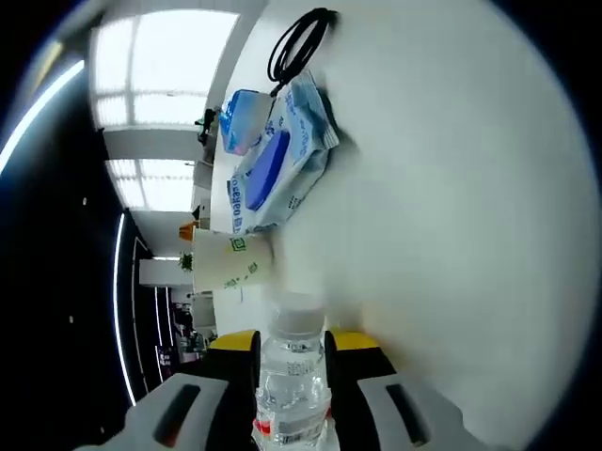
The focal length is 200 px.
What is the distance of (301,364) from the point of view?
0.10 metres

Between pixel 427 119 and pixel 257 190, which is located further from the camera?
pixel 257 190

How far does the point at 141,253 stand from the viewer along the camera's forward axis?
4159 millimetres

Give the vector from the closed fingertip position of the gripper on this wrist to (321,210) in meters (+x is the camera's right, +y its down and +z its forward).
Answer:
(0.019, -0.070, 0.019)

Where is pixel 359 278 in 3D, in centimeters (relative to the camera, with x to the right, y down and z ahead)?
(3.6, 2.3, 11.1)

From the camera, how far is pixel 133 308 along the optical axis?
315.5cm

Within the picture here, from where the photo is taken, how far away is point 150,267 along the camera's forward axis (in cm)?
408.7

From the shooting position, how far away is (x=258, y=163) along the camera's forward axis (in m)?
0.23

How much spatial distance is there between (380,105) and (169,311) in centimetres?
563.2

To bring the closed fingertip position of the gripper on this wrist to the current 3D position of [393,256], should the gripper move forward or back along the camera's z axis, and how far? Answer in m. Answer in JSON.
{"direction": "back", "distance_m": 0.034}

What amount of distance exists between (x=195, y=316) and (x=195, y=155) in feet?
7.76

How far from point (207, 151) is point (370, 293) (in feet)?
8.65

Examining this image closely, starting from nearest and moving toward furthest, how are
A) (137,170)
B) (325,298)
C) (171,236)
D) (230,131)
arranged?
(325,298) < (230,131) < (137,170) < (171,236)

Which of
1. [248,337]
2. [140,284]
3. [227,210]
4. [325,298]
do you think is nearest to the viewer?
[248,337]

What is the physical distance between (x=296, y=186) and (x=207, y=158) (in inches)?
103.34

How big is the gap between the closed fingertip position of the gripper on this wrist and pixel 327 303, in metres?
0.03

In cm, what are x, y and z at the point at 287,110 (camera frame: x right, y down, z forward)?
(-1.0, -11.7, 15.6)

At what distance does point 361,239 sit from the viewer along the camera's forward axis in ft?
0.36

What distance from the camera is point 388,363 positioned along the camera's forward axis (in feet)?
0.22

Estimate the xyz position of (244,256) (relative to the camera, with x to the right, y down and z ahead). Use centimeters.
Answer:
(-5.4, 1.8, 19.5)

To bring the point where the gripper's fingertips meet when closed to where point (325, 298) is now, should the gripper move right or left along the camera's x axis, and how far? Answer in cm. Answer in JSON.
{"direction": "right", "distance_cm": 2.2}

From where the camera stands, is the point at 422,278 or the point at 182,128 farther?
the point at 182,128

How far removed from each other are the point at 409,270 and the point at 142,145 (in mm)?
3465

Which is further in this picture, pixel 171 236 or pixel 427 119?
pixel 171 236

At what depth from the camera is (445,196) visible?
0.07 m

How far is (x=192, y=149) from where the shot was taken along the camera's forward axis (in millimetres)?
2545

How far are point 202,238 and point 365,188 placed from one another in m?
0.15
